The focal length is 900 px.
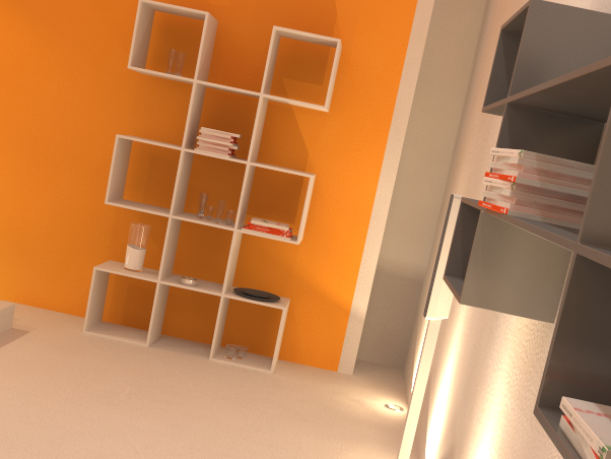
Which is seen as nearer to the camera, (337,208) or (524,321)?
(524,321)

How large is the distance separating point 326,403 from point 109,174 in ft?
6.72

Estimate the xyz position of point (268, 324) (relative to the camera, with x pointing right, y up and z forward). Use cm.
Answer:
(-24, -61, 577)

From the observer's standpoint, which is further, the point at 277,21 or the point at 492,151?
the point at 277,21

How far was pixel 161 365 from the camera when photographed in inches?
200

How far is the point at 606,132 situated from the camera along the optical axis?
1.29 meters

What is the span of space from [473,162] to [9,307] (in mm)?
2711

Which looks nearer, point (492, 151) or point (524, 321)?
point (492, 151)

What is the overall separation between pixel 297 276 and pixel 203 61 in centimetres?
145

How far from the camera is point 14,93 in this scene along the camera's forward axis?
5757mm

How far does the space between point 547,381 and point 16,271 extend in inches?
199

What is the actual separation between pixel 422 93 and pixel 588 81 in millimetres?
4559

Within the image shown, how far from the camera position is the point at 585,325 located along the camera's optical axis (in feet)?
4.30

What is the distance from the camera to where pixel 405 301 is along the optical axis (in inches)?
245

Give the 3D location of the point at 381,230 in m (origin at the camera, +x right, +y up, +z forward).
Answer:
(0.48, -0.01, 5.68)

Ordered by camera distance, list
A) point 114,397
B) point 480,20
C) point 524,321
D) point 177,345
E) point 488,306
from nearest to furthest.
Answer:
point 488,306, point 524,321, point 114,397, point 177,345, point 480,20

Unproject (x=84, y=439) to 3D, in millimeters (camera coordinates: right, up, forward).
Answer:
(-925, -878, 3724)

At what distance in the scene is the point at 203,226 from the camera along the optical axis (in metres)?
5.75

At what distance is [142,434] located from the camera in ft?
12.9

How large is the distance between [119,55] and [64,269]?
141cm

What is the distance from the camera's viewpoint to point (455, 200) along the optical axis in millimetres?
3126

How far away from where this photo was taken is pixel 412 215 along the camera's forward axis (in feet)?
20.2

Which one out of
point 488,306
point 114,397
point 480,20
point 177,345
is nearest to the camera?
point 488,306
